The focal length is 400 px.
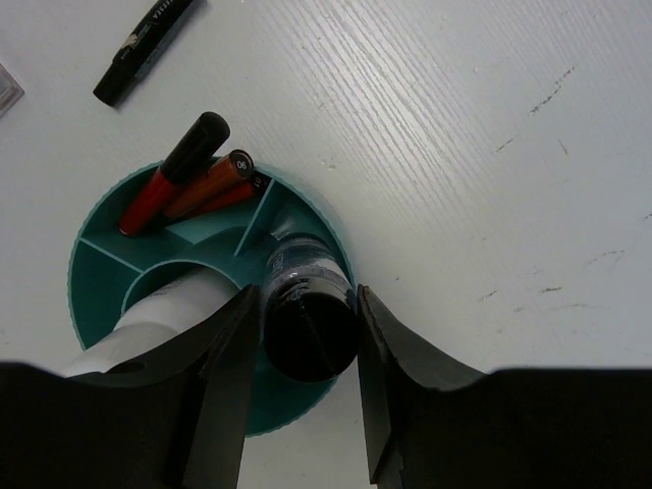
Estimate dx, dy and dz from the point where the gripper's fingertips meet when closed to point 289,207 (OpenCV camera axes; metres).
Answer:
(-0.013, -0.040, 0.064)

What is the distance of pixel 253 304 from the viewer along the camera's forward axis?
0.404 feet

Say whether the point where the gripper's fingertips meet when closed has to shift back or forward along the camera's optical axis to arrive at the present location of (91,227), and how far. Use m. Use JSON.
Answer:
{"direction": "forward", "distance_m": 0.047}

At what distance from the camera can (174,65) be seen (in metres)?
0.266

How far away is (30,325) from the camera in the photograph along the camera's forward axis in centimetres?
31.4

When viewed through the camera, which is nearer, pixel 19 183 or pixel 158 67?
pixel 158 67

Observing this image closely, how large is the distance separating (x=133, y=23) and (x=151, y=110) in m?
0.056

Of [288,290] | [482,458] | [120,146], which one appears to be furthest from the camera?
[120,146]

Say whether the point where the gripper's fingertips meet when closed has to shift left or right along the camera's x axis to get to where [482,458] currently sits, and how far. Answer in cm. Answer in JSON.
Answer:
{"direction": "right", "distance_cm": 2.1}

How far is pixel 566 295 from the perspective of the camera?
28.0 cm

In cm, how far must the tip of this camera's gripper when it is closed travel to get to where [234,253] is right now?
5.2

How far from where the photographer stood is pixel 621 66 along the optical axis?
9.76 inches

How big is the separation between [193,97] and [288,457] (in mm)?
284

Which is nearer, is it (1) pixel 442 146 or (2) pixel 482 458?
(2) pixel 482 458

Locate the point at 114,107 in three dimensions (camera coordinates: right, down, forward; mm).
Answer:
(-147, -99, 274)

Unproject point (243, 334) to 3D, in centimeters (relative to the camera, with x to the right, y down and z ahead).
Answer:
(-2.2, 2.3, 10.9)

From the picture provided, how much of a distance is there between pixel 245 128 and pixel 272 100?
0.087ft

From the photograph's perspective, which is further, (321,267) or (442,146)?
(442,146)

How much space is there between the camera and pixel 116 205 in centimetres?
19.7

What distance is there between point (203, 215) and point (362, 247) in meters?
0.114

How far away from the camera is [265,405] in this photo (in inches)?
8.54

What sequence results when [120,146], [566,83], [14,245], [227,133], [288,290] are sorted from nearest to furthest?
[288,290] → [227,133] → [566,83] → [120,146] → [14,245]

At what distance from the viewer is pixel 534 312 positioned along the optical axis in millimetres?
284

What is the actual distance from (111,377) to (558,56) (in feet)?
0.970

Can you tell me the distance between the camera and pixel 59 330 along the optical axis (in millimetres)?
312

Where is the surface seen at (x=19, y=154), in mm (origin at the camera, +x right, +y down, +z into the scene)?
(-222, -70, 286)

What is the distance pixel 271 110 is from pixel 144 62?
0.087 meters
